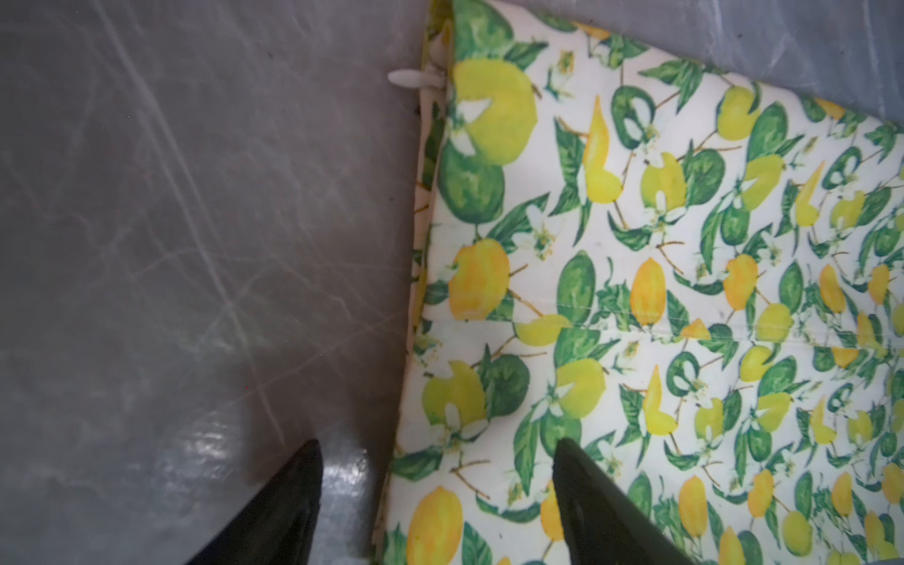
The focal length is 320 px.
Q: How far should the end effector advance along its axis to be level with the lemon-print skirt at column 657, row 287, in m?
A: Approximately 0.045 meters.
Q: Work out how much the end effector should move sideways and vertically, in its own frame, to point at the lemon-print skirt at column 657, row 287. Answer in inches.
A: The gripper should go 3.3 inches to the right and 1.2 inches up.
